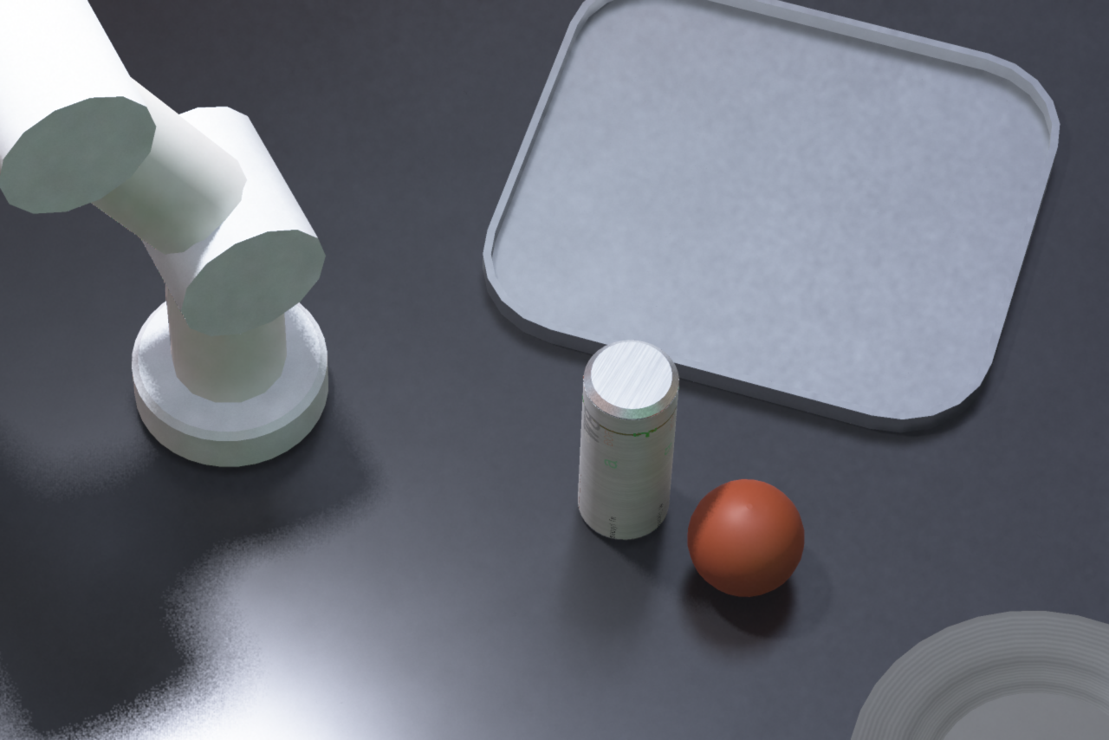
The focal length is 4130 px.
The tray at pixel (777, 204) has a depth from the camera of 2.5 meters.
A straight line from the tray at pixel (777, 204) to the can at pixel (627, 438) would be 0.3 meters long.
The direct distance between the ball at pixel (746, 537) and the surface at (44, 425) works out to 0.4 meters.
